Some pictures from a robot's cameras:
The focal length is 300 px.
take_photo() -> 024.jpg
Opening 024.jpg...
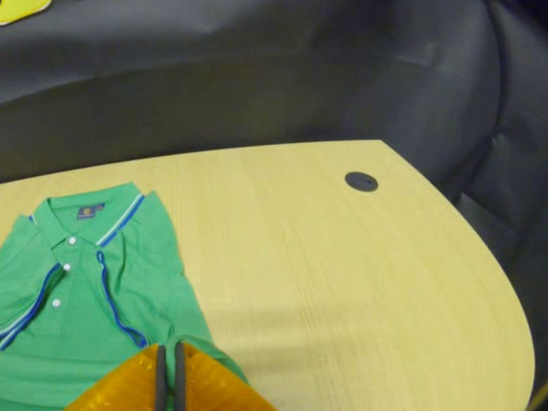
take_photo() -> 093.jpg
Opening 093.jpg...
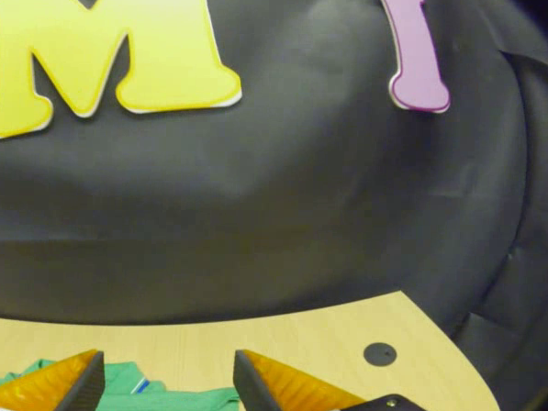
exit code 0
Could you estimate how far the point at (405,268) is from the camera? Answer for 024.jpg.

Looks like 31.8 centimeters.

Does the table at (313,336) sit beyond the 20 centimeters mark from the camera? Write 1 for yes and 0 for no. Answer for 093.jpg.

1

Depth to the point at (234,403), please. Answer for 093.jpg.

The depth is 27.7 centimeters.

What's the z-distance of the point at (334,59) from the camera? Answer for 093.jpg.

Maybe 36.0 centimeters.

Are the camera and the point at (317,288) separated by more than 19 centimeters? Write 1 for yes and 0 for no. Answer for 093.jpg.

1

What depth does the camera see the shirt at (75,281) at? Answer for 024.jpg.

The depth is 25.2 centimeters.

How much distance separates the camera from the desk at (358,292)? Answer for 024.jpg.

Roughly 28.9 centimeters.

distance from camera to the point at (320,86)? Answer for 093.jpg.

36.3 centimeters.

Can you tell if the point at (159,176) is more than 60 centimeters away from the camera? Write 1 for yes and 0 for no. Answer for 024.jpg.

0

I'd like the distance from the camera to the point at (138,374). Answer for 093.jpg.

Around 29.1 centimeters.

